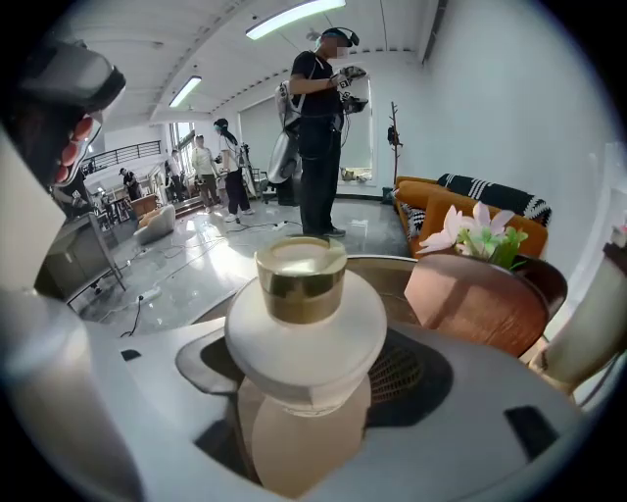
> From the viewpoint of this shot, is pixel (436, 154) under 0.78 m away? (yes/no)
No.
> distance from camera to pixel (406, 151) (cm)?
205.9 cm.
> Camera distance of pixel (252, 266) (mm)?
1069 mm.
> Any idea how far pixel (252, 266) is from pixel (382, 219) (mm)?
1659 mm.
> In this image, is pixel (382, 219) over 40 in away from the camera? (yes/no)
Yes.
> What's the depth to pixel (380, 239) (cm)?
131.9 cm.
